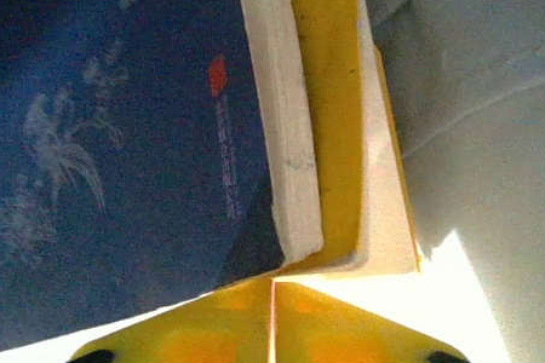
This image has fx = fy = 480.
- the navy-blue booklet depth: 0.126 m
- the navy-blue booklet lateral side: Left
